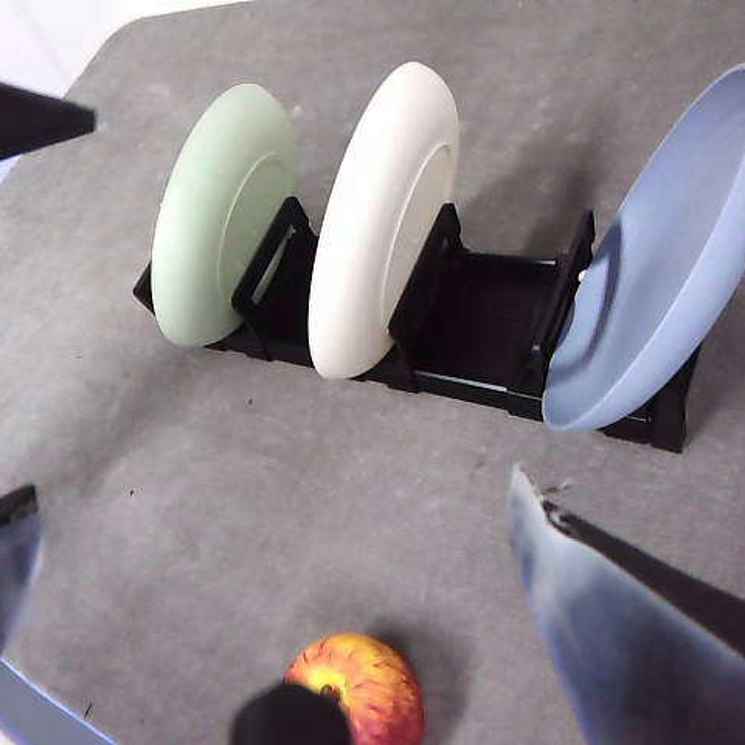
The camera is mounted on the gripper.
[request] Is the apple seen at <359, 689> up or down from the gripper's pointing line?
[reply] down
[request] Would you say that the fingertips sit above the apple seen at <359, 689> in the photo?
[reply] yes
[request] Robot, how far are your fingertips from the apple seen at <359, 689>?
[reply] about 25.7 cm
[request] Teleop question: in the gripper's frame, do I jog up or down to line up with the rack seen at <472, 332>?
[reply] down
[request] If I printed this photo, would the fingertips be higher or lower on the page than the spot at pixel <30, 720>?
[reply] higher
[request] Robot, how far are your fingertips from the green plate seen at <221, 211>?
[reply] about 35.6 cm
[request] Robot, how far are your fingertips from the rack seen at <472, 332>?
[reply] about 39.4 cm
